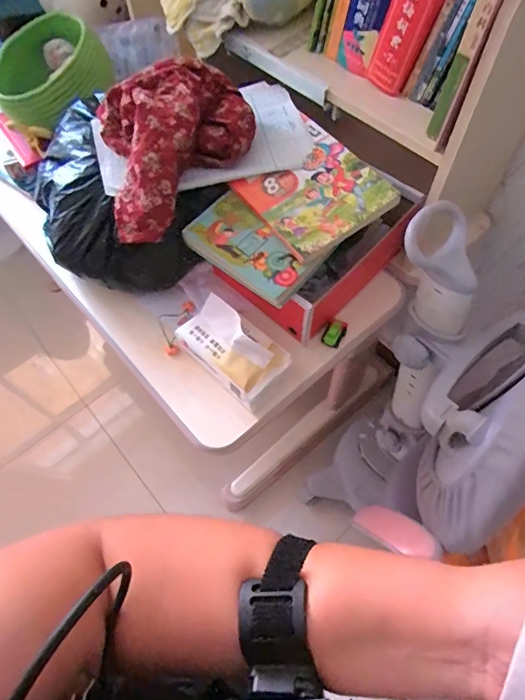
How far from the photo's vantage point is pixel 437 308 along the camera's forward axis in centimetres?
64.5

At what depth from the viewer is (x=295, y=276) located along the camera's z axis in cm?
59.6

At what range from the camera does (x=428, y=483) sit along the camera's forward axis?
2.189 ft

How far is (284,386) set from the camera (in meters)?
0.671

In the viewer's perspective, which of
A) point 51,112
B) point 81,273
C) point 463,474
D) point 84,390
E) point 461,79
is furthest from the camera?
point 84,390

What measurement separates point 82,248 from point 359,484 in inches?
33.01

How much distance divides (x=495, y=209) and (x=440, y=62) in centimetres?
32.2

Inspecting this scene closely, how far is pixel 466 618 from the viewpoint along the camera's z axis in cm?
20.7

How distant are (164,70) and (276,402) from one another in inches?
18.99

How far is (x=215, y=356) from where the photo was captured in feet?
2.085

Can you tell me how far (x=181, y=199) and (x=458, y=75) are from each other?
0.369 metres

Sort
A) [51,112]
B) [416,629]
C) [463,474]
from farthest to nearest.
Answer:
1. [51,112]
2. [463,474]
3. [416,629]

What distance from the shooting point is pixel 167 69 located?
0.611 m

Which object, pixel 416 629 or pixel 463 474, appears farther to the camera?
pixel 463 474

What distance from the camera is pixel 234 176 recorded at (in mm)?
642

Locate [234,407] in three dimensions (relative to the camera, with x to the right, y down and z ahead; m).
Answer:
(-0.039, 0.082, 0.642)

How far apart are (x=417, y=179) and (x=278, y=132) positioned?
11.74 inches

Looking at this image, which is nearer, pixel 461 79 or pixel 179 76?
pixel 461 79

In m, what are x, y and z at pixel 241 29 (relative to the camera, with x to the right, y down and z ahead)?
(-0.033, -0.504, 0.709)

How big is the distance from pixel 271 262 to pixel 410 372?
382mm

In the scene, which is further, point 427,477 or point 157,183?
point 427,477

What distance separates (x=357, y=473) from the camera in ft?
3.749

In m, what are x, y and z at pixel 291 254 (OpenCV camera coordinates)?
(0.038, -0.125, 0.594)
